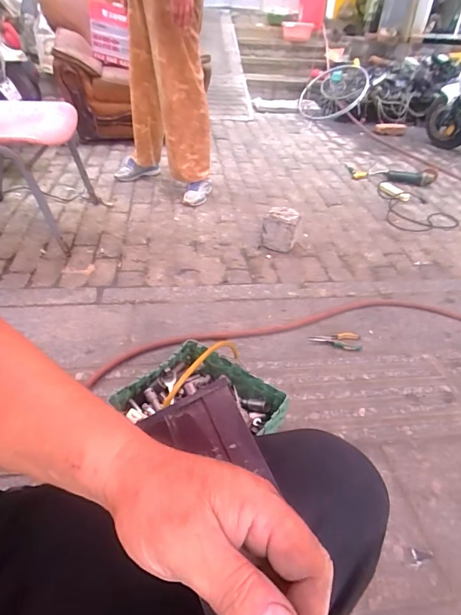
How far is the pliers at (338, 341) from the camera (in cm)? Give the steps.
Opposite edges: (309, 339), (359, 339)
Physical span across the view ≈ 15.7 cm
Span in the image = 359 − 309 = 50 px
Focal length ≈ 380 px
Depth = focal length × physical span ÷ span in the image = 380 × 15.7 ÷ 50 = 119.3 cm
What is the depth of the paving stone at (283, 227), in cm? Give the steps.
Opposite edges: (281, 206), (281, 252)
Physical span across the view ≈ 19.8 cm
Span in the image = 252 − 206 = 46 px
Depth = focal length × physical span ÷ span in the image = 380 × 19.8 ÷ 46 = 163.6 cm
